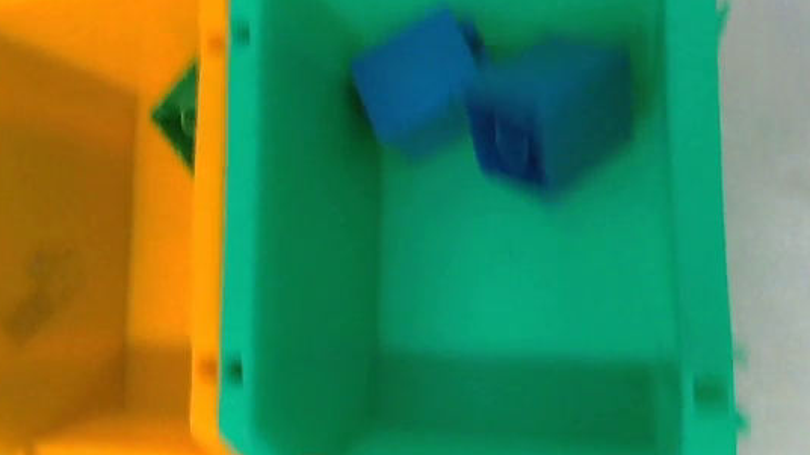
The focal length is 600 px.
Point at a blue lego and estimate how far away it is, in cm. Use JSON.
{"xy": [549, 111], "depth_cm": 16.8}
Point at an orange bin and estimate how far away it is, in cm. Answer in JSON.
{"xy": [100, 233], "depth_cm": 24.6}
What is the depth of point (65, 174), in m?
0.231
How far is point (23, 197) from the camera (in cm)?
21.5
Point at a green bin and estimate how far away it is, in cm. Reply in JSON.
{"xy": [455, 334], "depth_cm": 21.4}
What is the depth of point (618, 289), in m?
0.197
